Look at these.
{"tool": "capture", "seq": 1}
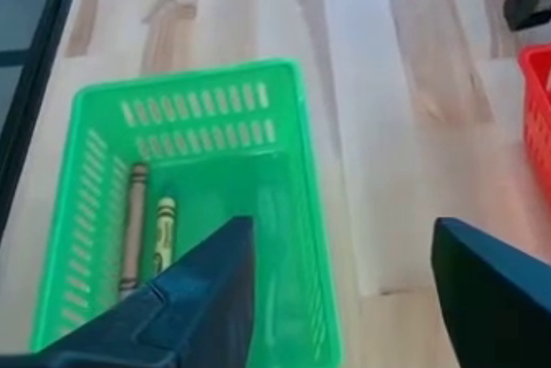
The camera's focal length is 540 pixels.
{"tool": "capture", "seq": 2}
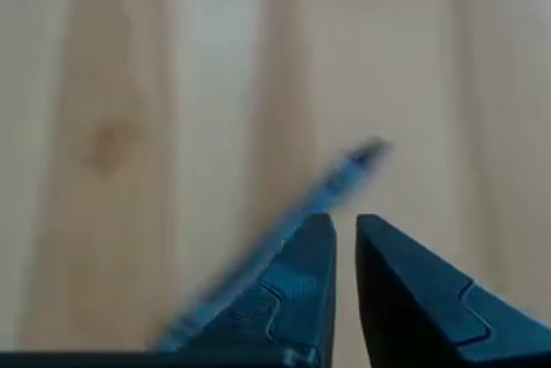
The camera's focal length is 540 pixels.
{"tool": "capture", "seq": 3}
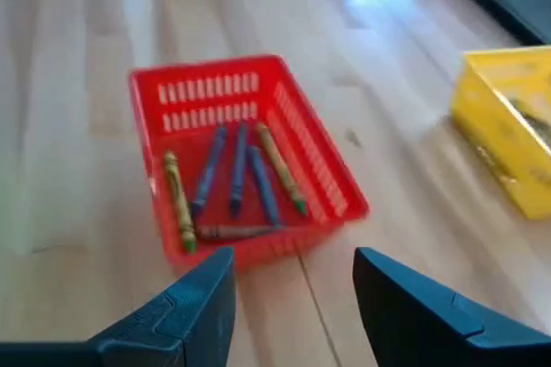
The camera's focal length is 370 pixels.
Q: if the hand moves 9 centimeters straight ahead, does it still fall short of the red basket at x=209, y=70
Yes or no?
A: yes
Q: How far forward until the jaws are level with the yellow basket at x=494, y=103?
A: ~20.4 centimeters
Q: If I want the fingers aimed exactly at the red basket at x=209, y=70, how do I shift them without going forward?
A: left: 5.4 centimeters; up: 5.3 centimeters
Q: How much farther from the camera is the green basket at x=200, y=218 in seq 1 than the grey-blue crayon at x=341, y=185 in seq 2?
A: 13.0 centimeters
